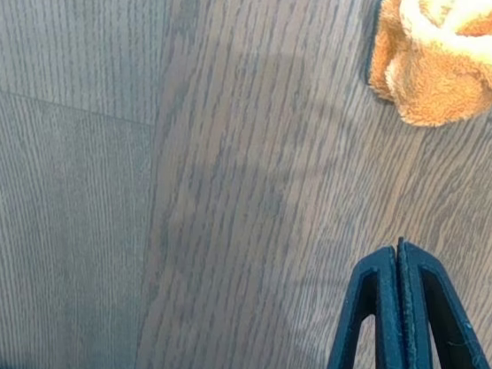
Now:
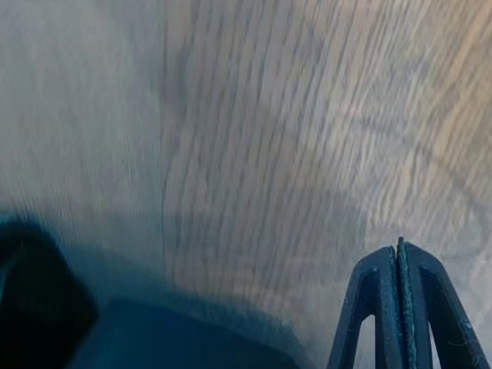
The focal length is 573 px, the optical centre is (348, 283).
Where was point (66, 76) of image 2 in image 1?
[67, 234]
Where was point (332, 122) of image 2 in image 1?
[290, 265]
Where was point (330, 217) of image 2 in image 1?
[291, 356]
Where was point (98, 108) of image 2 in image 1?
[90, 261]
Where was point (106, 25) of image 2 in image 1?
[107, 190]
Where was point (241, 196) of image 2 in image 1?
[210, 339]
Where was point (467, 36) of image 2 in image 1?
[395, 188]
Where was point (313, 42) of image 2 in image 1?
[274, 197]
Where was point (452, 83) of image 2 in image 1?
[388, 226]
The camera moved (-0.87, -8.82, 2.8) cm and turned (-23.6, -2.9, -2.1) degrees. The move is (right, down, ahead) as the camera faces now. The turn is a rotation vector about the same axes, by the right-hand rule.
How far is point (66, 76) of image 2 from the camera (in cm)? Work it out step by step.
In image 1: (67, 234)
Lens distortion: small
Corrected for the turn = (67, 234) rotated by (23.6, 2.9, 2.1) degrees = (74, -35)
Parallax in y = -35 − 76 = -111 px
Pixels from centre = -35 − 283 = -318 px
Depth = (focal length × move down − pixels from centre × move ahead) ÷ parallax = (573 × (-8.82) − (-318) × 2.8) ÷ (-111) = (-5053.86 − (-890.4)) ÷ (-111) = -4163.46 ÷ (-111) = 37.5 cm
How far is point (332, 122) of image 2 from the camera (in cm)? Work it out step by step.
In image 1: (290, 265)
Lens distortion: small
Corrected for the turn = (290, 265) rotated by (23.6, 2.9, 2.1) degrees = (320, 10)
Parallax in y = 10 − 122 = -112 px
Pixels from centre = 10 − 283 = -273 px
Depth = (focal length × move down − pixels from centre × move ahead) ÷ parallax = (573 × (-8.82) − (-273) × 2.8) ÷ (-112) = (-5053.86 − (-764.4)) ÷ (-112) = -4289.46 ÷ (-112) = 38.3 cm
